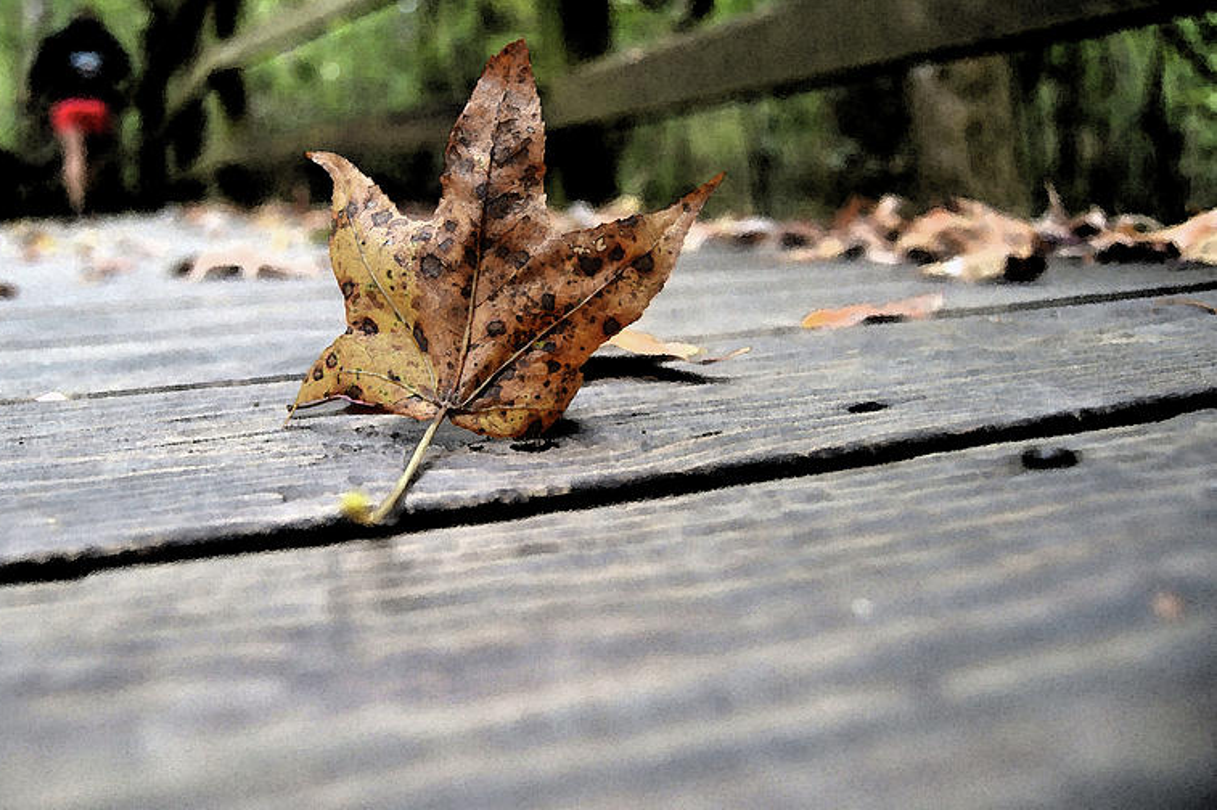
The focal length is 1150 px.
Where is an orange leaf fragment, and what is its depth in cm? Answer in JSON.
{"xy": [876, 312], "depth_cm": 41.7}
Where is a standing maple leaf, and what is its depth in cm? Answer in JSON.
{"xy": [481, 282], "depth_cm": 30.9}
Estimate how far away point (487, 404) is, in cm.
30.3
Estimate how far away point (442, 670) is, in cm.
22.6
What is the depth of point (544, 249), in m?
0.305
